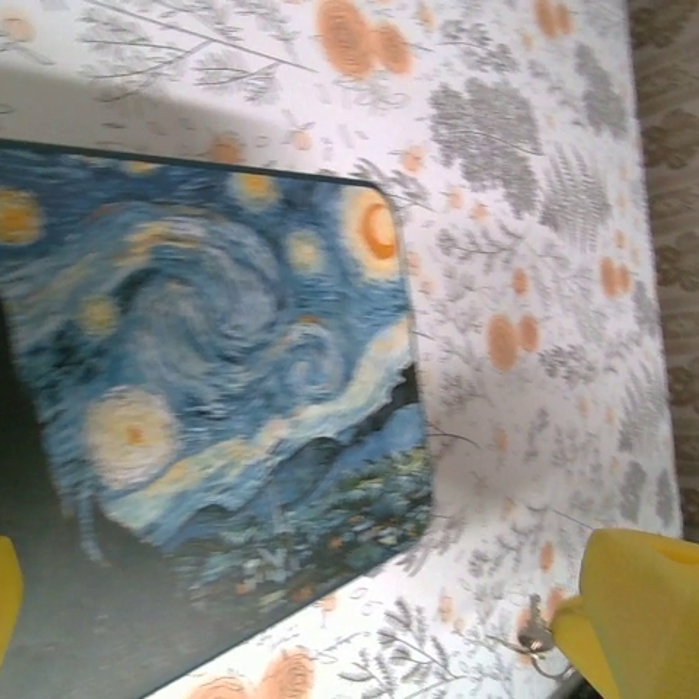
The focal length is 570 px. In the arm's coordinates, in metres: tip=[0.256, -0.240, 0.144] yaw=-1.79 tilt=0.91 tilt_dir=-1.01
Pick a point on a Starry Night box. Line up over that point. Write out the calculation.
Starry Night box: pixel (184, 335)
Spot straight below the gripper: (145, 522)
Offset right in the picture ~ 0.008 m
Offset up in the picture ~ 0.045 m
Picture right, in the arm's axes = (cos(yaw), sin(yaw)) = (cos(-1.79), sin(-1.79)) = (-0.217, -0.976)
Picture up, in the arm's axes = (-sin(yaw), cos(yaw)) = (0.976, -0.217)
Move = offset right * picture right + offset up * picture up = 0.008 * (-0.217, -0.976) + 0.045 * (0.976, -0.217) = (0.042, -0.018) m
Goal = tip + move = (0.256, -0.240) + (0.042, -0.018) = (0.298, -0.258) m
Distance to move = sqrt(0.042**2 + (-0.018)**2) = 0.046 m
Already lined up (within 0.02 m)? 0.046 >= 0.02, so no
